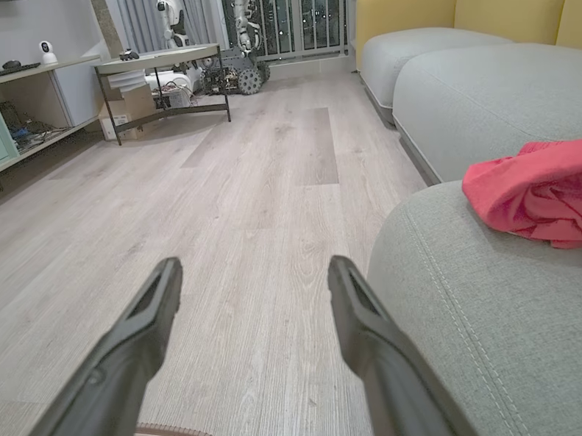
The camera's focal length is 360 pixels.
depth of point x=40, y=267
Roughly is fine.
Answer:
about 1.1 m
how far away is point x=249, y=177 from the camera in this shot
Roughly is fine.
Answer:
about 1.6 m
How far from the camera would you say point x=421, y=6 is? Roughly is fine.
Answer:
about 2.6 m
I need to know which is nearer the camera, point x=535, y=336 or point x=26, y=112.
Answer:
point x=535, y=336
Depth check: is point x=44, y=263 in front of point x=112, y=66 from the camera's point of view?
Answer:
yes
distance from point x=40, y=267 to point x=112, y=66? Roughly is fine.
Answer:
about 1.4 m
